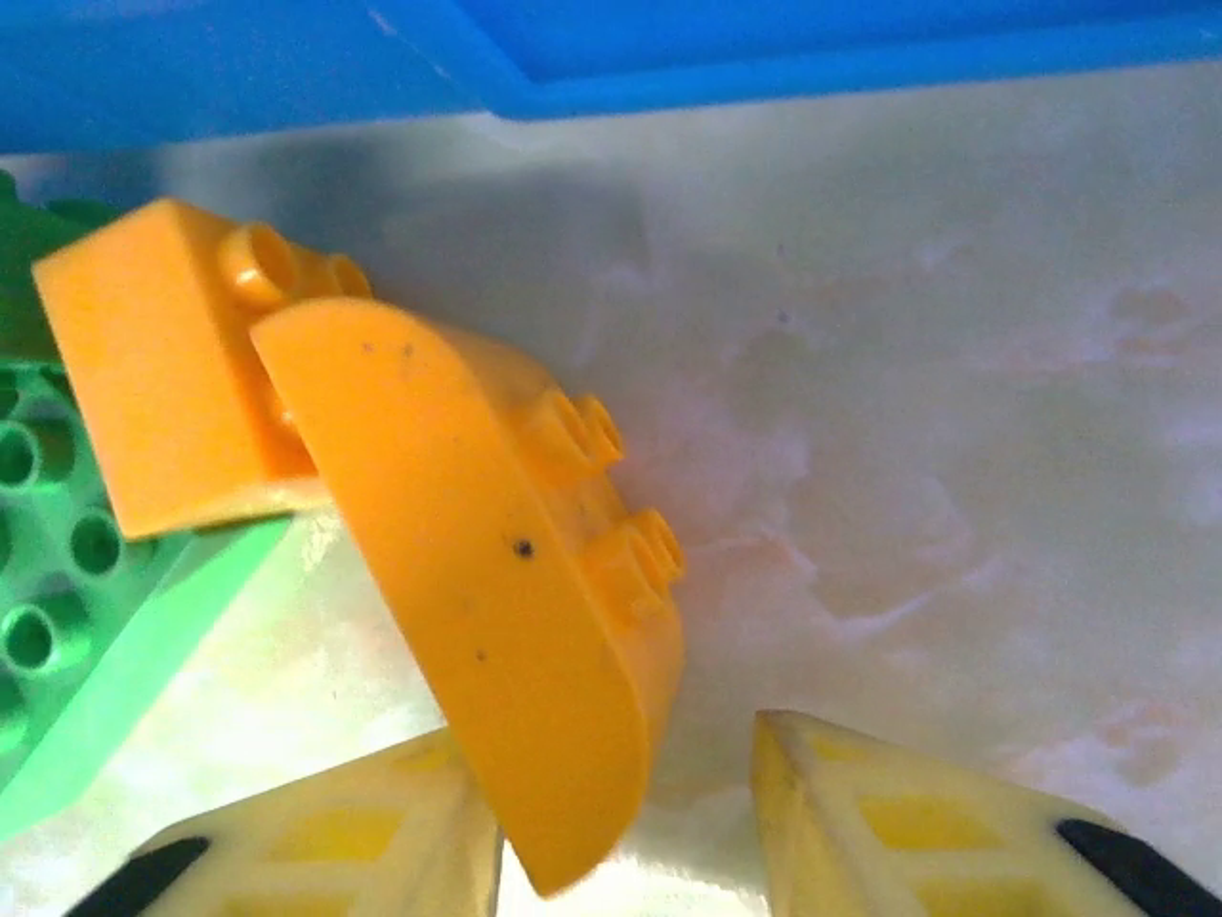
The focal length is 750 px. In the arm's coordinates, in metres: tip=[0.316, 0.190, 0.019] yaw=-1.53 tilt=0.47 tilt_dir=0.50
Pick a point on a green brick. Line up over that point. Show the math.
Green brick: at (77, 612)
Where the gripper would land: (630, 751)
Offset right in the picture ≈ -0.068 m
Offset up in the picture ≈ 0.019 m
Picture right, in the arm's axes = (cos(yaw), sin(yaw)) = (cos(-1.53), sin(-1.53)) = (0.041, -0.999)
Picture up, in the arm's axes = (-sin(yaw), cos(yaw)) = (0.999, 0.041)
Move = offset right · picture right + offset up · picture up = -0.068 · (0.041, -0.999) + 0.019 · (0.999, 0.041) = (0.016, 0.069) m
Target = tip + move = (0.316, 0.190) + (0.016, 0.069) = (0.332, 0.259) m
Length of the move = √(0.016² + 0.069²) = 0.071 m
Lined up already (within 0.02 m)? 0.071 ≥ 0.02, so no
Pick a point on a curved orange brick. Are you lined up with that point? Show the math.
Curved orange brick: at (495, 612)
Where the gripper would land: (630, 751)
Offset right in the picture ≈ -0.008 m
Offset up in the picture ≈ 0.022 m
Picture right, in the arm's axes = (cos(yaw), sin(yaw)) = (cos(-1.53), sin(-1.53)) = (0.041, -0.999)
Picture up, in the arm's axes = (-sin(yaw), cos(yaw)) = (0.999, 0.041)
Move = offset right · picture right + offset up · picture up = -0.008 · (0.041, -0.999) + 0.022 · (0.999, 0.041) = (0.022, 0.009) m
Target = tip + move = (0.316, 0.190) + (0.022, 0.009) = (0.338, 0.199) m
Length of the move = √(0.022² + 0.009²) = 0.024 m
Lined up (within 0.02 m)? 0.024 ≥ 0.02, so no
